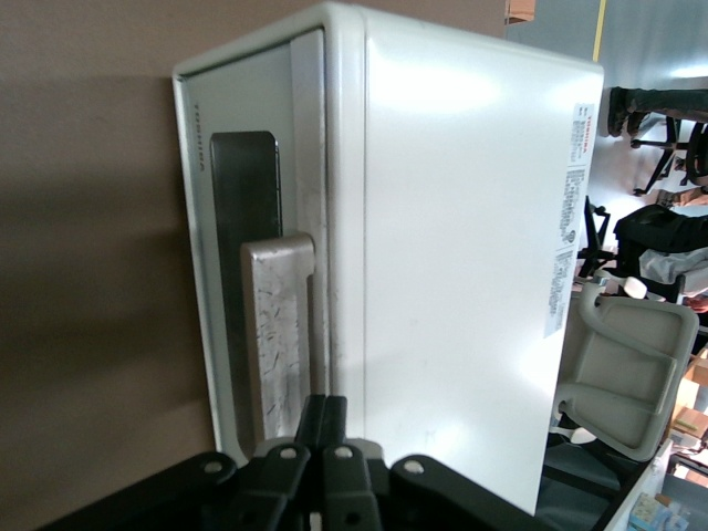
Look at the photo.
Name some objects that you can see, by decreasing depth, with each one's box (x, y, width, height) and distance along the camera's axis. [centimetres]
gray office chair: [554, 278, 144, 183]; 122.2 cm
white mini fridge: [174, 3, 429, 510]; 16.9 cm

